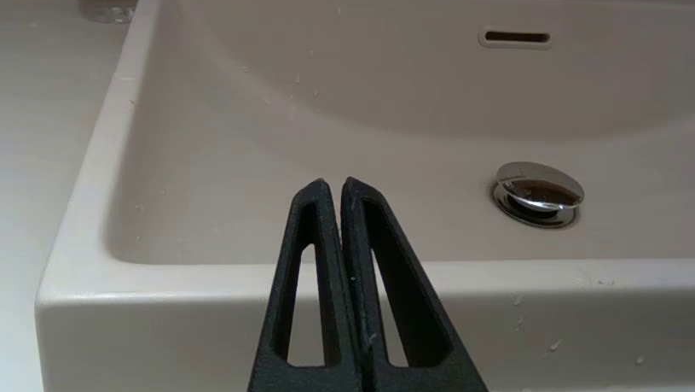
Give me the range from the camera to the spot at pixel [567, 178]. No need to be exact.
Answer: ~48 centimeters
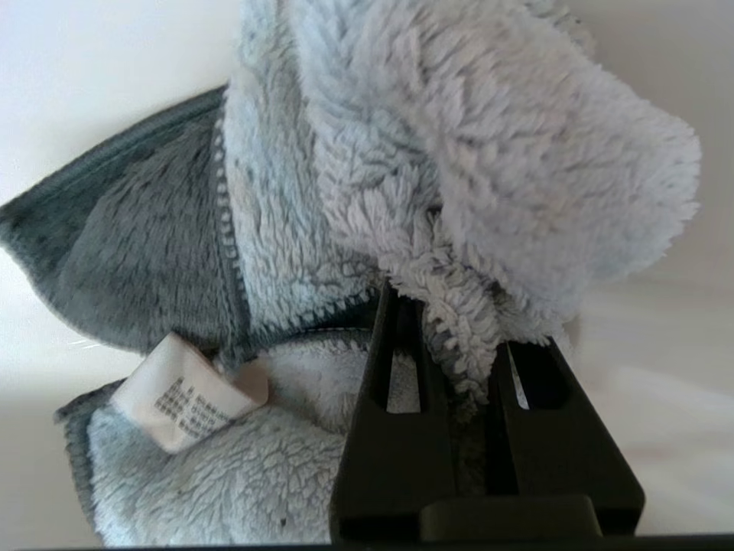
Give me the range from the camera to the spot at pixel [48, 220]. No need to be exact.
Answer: ~14 centimeters
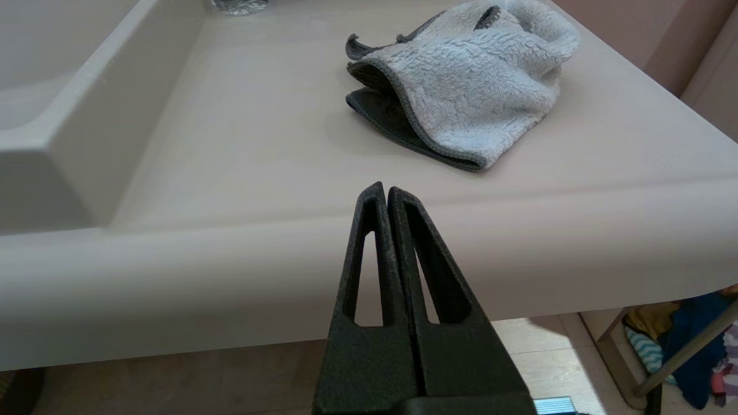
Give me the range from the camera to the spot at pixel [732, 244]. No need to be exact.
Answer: ~22 centimeters
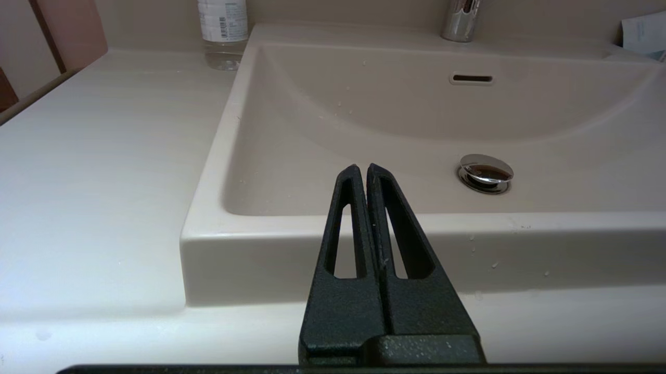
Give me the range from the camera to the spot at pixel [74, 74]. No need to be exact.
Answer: ~48 centimeters
